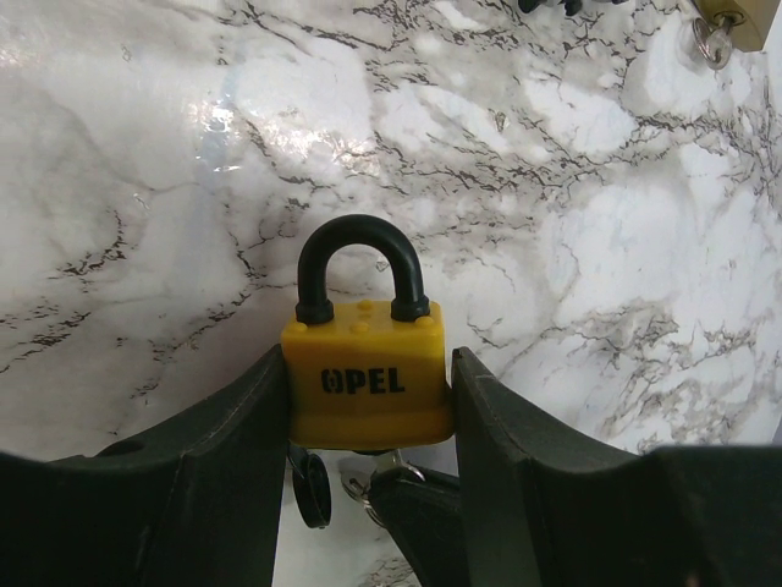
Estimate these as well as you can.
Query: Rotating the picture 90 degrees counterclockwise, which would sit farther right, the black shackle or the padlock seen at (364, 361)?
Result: the padlock
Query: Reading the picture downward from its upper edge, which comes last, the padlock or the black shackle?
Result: the padlock
